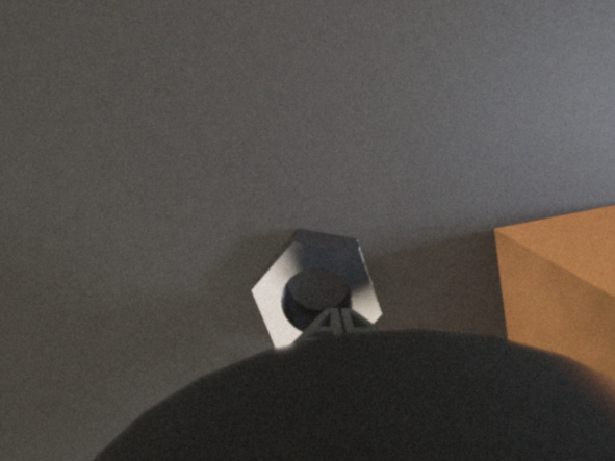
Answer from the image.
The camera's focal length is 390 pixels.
What depth would a depth sensor at the camera report for the nut at (302,256)?
12.9cm
Which is farther out, pixel (27,451) or pixel (452,136)?
Pixel (27,451)
What's the as-the-crow-flies distance from the nut at (302,256) to pixel (452,136)?
6.7cm
In this picture, how far from the camera is pixel (379,227)?
14.6cm
Guess how far pixel (250,194) is from the lens.
14.6cm
How far apart, point to point, are pixel (379,227) and pixel (27,451)?
18.6cm
